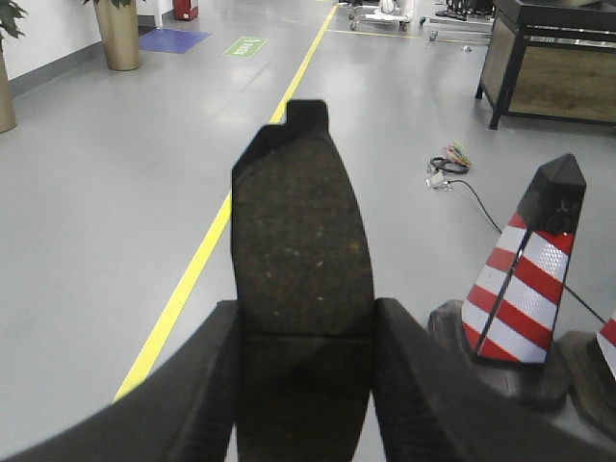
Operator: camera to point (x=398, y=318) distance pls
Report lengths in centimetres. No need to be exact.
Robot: The range from the camera to point (x=398, y=318) is 11 centimeters.
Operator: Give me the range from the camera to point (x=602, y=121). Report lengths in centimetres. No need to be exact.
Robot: In camera coordinates, point (x=602, y=121) has a depth of 295 centimeters.
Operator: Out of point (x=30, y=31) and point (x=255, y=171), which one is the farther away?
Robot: Seen from the camera, of point (x=30, y=31) and point (x=255, y=171) the further one is point (x=30, y=31).
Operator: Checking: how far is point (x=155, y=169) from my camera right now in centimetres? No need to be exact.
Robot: Seen from the camera, point (x=155, y=169) lies at a depth of 235 centimeters.
